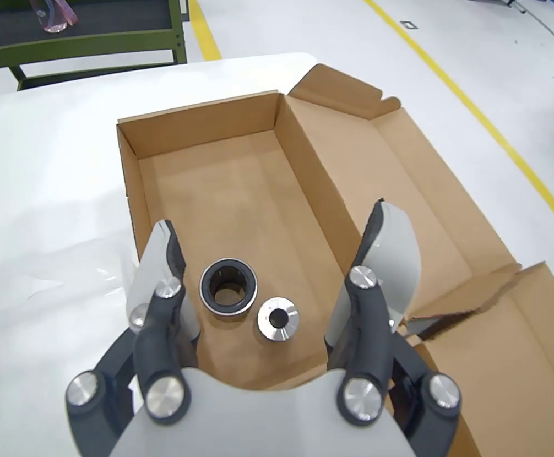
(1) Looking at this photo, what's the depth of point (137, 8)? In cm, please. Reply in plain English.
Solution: In this image, the depth of point (137, 8) is roughly 78.8 centimetres.
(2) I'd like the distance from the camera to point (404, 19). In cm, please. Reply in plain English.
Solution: Point (404, 19) appears at a camera distance of 174.8 centimetres.
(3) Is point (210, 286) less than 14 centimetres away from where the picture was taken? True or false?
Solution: False
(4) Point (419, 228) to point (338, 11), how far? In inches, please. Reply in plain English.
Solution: The 3D distance between point (419, 228) and point (338, 11) comes to 79.4 inches.
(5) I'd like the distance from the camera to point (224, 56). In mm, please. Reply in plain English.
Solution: The camera sees point (224, 56) at a depth of 1356 millimetres.
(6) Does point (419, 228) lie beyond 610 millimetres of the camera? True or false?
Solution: False
